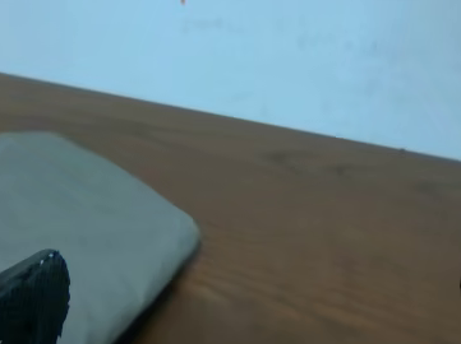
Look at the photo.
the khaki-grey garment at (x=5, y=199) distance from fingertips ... 28.4 cm
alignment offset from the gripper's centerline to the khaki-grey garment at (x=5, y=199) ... 18.7 cm to the left, 11.5 cm down
